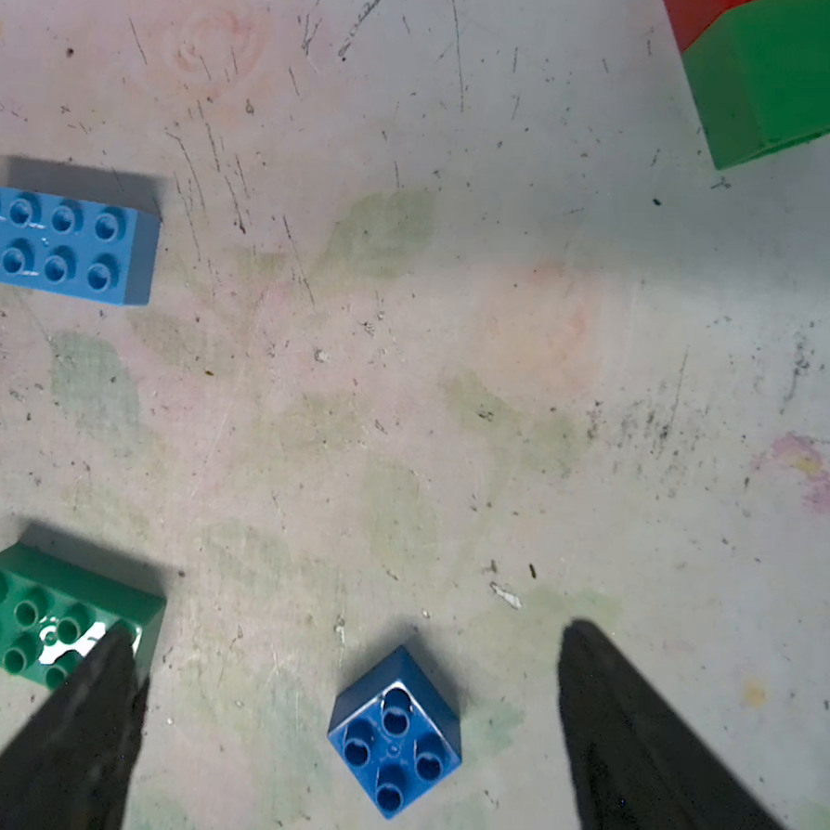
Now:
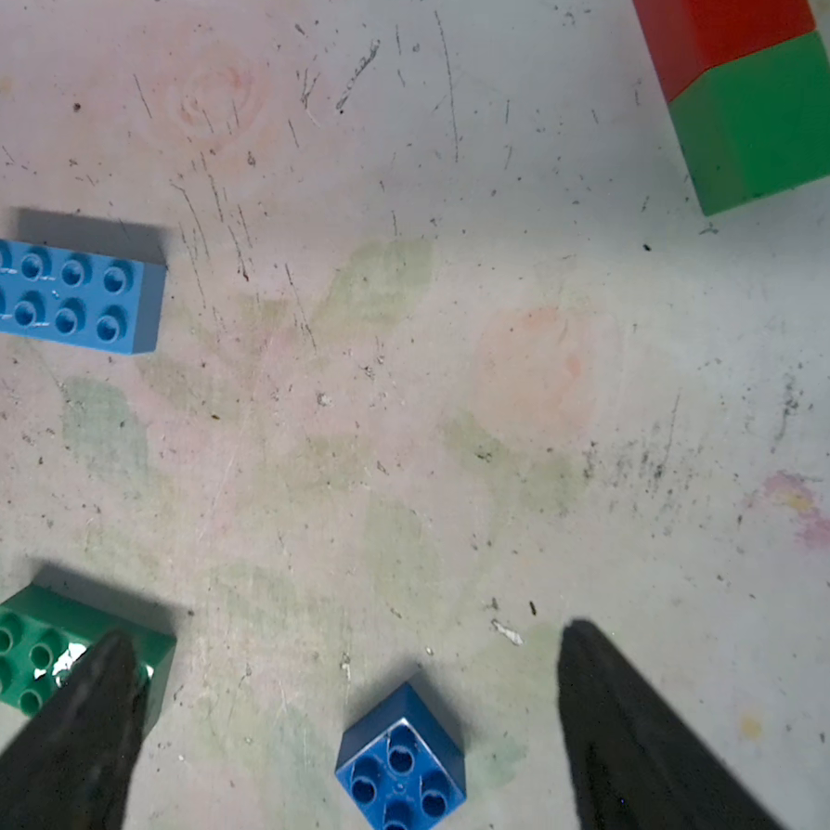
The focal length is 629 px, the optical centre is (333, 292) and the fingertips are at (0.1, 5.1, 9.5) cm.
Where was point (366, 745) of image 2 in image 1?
[360, 707]
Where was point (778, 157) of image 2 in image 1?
[796, 102]
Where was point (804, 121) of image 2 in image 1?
[824, 64]
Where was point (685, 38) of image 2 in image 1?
out of view
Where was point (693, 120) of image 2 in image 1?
[707, 65]
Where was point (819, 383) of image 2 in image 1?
out of view
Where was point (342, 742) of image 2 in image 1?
[335, 705]
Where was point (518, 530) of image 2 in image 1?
[519, 491]
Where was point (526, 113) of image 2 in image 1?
[535, 62]
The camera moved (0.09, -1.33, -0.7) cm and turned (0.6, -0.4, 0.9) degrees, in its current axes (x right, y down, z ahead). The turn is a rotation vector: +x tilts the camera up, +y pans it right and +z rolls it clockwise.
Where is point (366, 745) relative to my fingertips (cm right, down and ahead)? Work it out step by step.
Match in image 1: (360, 707)
Lens distortion: small, but non-square pixels can throw off triangulation
Estimated depth: about 20.9 cm
Right of the camera: about 1.1 cm
Down from the camera: about 14.0 cm
Offset = (right, down, depth) - fingertips = (1.1, 14.0, 20.9) - (0.1, 5.1, 9.5) = (1.0, 8.9, 11.4) cm
Between the fingers? no
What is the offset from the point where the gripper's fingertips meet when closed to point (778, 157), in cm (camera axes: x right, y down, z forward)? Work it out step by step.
Match in image 1: (796, 102)
Lens distortion: small
Without the rotation = (796, 102) rotated by (-0.6, 0.4, -0.9) degrees = (798, 101)
Parallax in y = 101 - 157 = -56 px
Pixels from centre = 101 - 292 = -191 px
Depth = (focal length * move down - pixels from centre * move ahead) / parallax = (629 * (-1.33) - (-191) * (-0.7)) / (-56) = (-836.57 - 133.7) / (-56) = -970.27 / (-56) = 17.3 cm
Right of the camera: about 12.2 cm
Down from the camera: about -3.5 cm
Offset = (right, down, depth) - fingertips = (12.2, -3.5, 17.3) - (0.1, 5.1, 9.5) = (12.1, -8.6, 7.8) cm
Between the fingers? no
